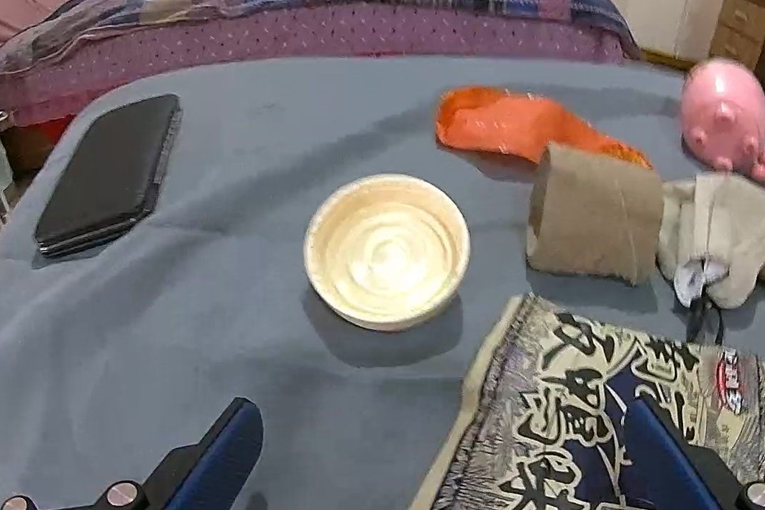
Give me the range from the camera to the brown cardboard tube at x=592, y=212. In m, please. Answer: The brown cardboard tube at x=592, y=212 sits about 0.175 metres away.
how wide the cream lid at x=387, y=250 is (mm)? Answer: Just about 62 millimetres.
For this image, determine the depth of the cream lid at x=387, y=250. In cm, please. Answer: Roughly 16.8 centimetres from the viewpoint.
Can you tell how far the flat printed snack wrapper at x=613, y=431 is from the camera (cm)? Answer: It's about 11.9 centimetres away.
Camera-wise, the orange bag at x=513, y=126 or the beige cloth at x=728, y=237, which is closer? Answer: The beige cloth, it seems.
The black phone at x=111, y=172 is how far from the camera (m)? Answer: Approximately 0.204 metres.
